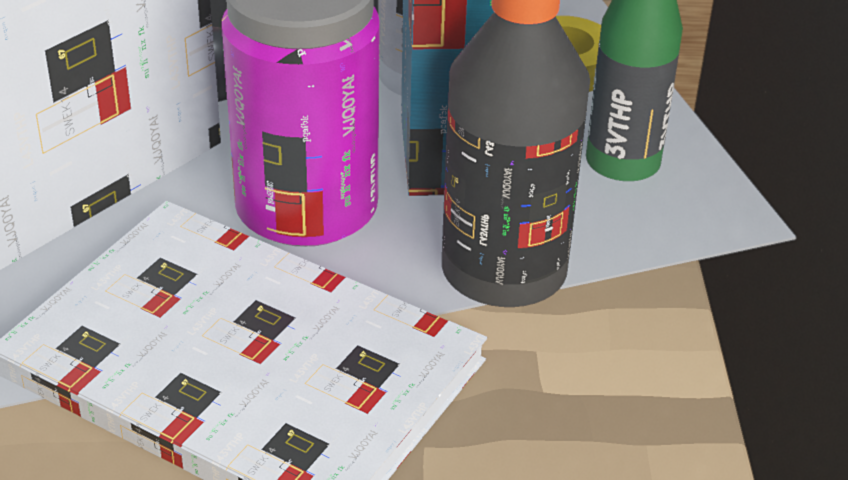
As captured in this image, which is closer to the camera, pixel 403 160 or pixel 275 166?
pixel 275 166

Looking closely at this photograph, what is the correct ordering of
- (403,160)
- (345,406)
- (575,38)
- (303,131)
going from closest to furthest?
(345,406), (303,131), (403,160), (575,38)

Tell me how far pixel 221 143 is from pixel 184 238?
10.2 cm

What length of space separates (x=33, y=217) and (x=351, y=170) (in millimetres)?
161

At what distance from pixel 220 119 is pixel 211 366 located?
21.4cm

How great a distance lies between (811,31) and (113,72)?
0.801 m

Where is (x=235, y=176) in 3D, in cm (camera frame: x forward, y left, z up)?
(75.1, 9.6, 3.2)

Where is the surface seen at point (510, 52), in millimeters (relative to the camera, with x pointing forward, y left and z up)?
(651, -38, 82)

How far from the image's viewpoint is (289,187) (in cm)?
72.8

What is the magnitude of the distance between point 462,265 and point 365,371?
8.3 cm

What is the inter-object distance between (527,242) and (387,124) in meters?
0.171

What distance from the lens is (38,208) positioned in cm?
74.0

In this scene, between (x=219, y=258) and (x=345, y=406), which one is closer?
(x=345, y=406)

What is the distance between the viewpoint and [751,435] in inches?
61.17

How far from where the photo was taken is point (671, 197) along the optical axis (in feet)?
2.621

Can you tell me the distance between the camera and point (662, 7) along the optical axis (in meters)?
0.747

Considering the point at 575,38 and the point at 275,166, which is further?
the point at 575,38

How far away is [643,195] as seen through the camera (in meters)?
0.800

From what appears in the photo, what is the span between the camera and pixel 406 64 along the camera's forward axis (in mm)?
783

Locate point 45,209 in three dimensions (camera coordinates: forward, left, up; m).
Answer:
(0.744, 0.190, 0.015)

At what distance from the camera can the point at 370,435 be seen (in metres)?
0.641

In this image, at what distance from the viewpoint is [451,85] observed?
67.5 cm

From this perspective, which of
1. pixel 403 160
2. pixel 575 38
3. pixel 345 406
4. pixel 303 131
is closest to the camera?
pixel 345 406
